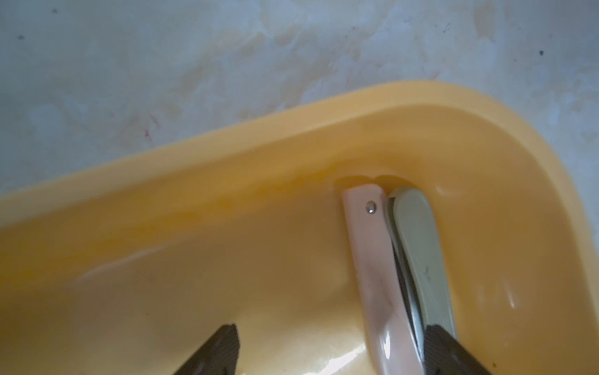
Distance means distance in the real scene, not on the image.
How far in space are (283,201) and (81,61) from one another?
0.319 feet

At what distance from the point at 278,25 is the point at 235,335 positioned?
123mm

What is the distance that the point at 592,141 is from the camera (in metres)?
0.120

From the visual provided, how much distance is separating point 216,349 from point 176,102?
0.299 ft

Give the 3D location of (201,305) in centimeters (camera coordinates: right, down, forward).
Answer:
(-4.0, 4.6, 10.2)

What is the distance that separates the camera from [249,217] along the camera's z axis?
103mm

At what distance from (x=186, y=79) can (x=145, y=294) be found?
85mm

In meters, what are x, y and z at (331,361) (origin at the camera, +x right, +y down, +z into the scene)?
(0.015, 0.073, 0.104)

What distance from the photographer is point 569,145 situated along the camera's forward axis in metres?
0.119

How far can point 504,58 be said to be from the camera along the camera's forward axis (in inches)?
4.60

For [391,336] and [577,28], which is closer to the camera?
[391,336]

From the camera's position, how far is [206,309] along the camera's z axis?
4.01 inches

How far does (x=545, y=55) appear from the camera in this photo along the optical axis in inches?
4.65

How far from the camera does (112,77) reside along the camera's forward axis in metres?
0.106

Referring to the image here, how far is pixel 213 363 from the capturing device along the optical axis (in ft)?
0.247

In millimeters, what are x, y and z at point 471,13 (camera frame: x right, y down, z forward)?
(88, -83, 116)

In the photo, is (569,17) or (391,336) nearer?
(391,336)

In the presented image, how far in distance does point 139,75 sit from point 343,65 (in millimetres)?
89

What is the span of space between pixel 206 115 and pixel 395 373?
0.130m

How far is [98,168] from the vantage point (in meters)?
0.103
